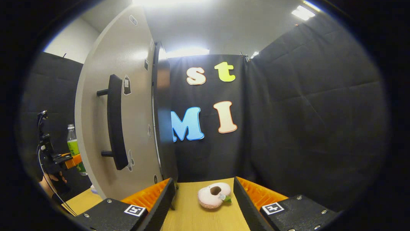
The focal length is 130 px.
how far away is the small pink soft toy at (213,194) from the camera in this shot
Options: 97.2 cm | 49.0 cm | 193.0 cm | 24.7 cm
49.0 cm
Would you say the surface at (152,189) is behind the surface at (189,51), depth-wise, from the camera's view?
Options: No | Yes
No
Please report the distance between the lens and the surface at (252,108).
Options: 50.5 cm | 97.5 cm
97.5 cm
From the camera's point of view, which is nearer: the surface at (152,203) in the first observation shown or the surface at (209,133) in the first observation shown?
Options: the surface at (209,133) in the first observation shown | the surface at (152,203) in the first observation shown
the surface at (152,203) in the first observation shown
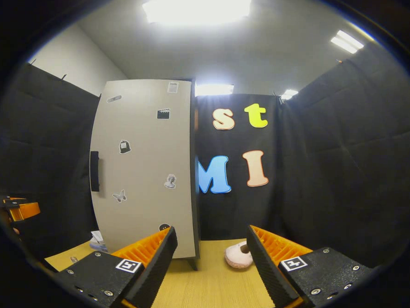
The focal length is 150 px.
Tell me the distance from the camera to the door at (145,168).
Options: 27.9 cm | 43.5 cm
43.5 cm
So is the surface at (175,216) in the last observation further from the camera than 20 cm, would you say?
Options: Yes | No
Yes
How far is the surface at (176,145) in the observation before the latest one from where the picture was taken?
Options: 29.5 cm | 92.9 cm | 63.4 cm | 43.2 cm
92.9 cm
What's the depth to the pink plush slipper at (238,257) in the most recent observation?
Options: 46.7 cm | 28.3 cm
46.7 cm
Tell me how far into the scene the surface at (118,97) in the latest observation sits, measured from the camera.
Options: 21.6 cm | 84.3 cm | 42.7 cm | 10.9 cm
42.7 cm
